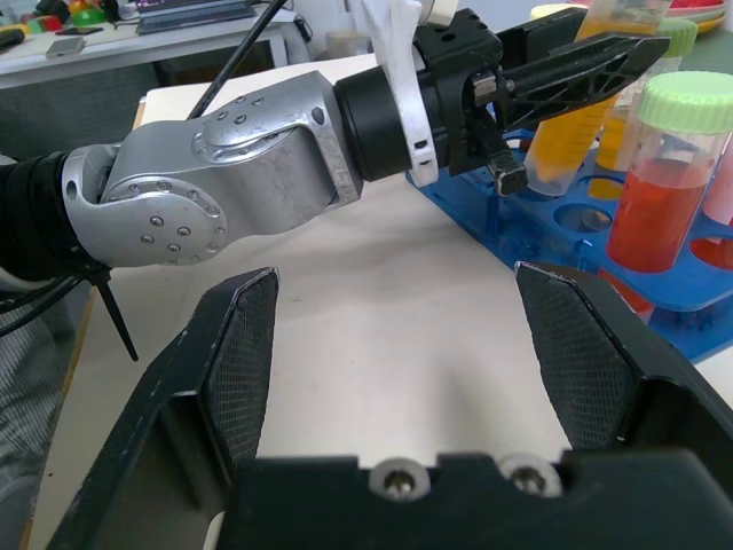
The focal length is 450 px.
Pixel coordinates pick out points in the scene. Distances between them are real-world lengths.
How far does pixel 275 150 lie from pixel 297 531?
0.15 metres

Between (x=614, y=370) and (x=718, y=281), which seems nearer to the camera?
(x=614, y=370)

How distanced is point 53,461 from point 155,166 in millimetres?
138

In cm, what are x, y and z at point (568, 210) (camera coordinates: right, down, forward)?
(10.7, -3.3, 23.2)

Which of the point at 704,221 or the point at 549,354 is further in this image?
the point at 704,221

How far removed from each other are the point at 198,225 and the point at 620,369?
0.16m

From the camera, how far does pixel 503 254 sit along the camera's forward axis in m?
0.26

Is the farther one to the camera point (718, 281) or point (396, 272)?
point (396, 272)

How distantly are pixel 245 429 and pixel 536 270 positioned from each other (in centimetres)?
6.5

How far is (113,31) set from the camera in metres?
1.25

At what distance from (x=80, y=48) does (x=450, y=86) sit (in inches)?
50.19

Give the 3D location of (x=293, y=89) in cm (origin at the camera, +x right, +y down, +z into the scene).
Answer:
(-2.7, -7.4, 17.9)

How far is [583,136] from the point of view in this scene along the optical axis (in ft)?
0.71

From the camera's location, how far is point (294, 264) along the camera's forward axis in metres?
0.28

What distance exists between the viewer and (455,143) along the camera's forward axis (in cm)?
18.0

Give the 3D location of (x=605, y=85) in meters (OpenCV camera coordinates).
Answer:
(0.100, -0.078, 0.183)

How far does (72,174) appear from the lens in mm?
182

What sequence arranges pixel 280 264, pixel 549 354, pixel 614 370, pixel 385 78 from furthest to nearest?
1. pixel 280 264
2. pixel 385 78
3. pixel 549 354
4. pixel 614 370

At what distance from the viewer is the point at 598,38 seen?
17.6 cm

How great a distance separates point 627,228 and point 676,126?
44 millimetres

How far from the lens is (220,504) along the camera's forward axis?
6.9 cm

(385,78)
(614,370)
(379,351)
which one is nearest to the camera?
(614,370)

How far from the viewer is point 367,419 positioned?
192 mm
